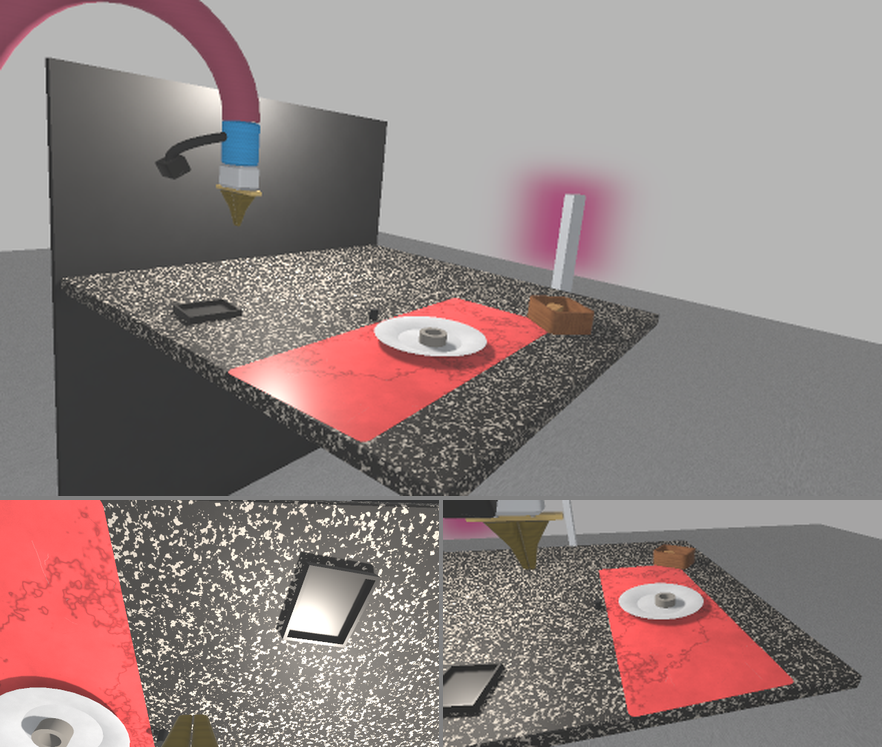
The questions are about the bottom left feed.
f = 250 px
Where along the depth axis is the surface at 322,685, counting from the camera?
1) 62.0 cm
2) 36.9 cm
Answer: 2) 36.9 cm
Where along the depth axis is the plate at 62,706, counting from the camera?
1) 18.7 cm
2) 36.7 cm
Answer: 2) 36.7 cm
Where along the depth axis is the tray at 328,604, counting from the camera?
1) 6.6 cm
2) 29.9 cm
3) 10.9 cm
4) 18.1 cm
Answer: 2) 29.9 cm
Where along the depth axis is the cap at 161,737, counting from the camera?
1) 10.1 cm
2) 19.9 cm
3) 39.3 cm
4) 5.1 cm
Answer: 3) 39.3 cm
Where along the depth axis is the surface at 394,679, counting from the camera?
1) 17.3 cm
2) 36.8 cm
Answer: 2) 36.8 cm
Where along the depth axis is the surface at 302,656, counting from the camera?
1) 34.1 cm
2) 147.5 cm
3) 70.9 cm
Answer: 1) 34.1 cm
